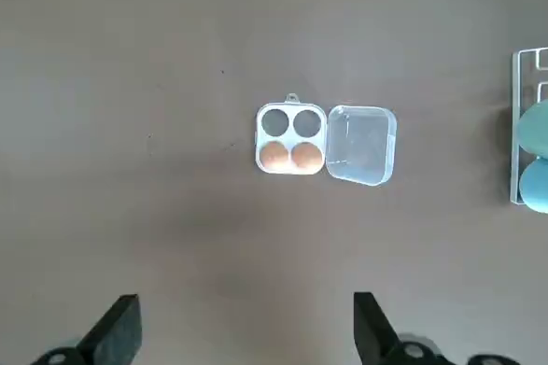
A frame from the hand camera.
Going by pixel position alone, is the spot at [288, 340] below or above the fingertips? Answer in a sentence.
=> The spot at [288, 340] appears below the fingertips in the frame.
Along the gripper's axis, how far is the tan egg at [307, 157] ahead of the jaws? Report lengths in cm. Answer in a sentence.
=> For the fingertips to be even with the tan egg at [307, 157], the arm must advance 37.2 centimeters.
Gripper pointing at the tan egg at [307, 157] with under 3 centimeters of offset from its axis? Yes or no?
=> No.
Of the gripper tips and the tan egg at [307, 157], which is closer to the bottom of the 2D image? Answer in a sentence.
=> The gripper tips are nearer the bottom of the 2D image than the tan egg at [307, 157].
